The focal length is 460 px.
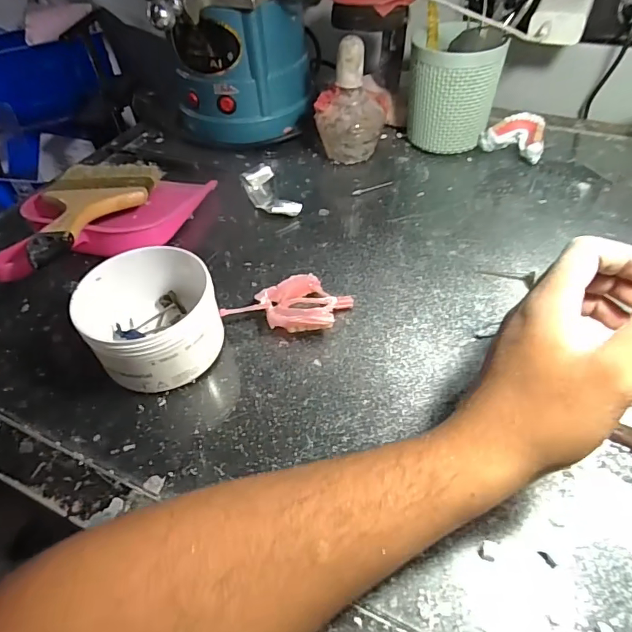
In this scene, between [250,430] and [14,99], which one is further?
[14,99]

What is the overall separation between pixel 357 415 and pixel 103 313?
0.671 feet

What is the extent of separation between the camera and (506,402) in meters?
0.217

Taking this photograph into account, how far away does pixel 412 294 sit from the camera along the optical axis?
383mm

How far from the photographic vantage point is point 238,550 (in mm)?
198

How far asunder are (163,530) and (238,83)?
474 mm

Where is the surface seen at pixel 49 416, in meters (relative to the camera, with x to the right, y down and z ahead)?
(-0.187, 0.070, 0.324)

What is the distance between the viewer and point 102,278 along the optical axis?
0.338 meters

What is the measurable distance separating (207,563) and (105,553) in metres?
0.043

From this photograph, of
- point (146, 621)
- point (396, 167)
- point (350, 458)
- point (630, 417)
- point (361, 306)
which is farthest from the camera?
point (396, 167)

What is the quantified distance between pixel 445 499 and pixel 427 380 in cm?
12.6

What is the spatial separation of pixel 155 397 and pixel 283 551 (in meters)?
0.169

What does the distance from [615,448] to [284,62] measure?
1.623ft

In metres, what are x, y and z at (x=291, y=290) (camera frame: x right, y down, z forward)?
(-0.020, -0.021, 0.378)

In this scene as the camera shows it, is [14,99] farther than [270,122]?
Yes

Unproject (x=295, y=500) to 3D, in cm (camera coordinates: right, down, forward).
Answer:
(-0.9, 8.4, 21.0)

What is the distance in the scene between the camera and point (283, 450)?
0.295m

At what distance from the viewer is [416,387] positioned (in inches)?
12.72

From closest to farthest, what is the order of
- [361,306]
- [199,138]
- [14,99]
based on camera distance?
[361,306] < [199,138] < [14,99]

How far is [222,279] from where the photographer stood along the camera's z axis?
0.407m

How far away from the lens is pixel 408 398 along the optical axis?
0.317m

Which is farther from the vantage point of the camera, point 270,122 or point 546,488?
point 270,122

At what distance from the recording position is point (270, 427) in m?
0.307
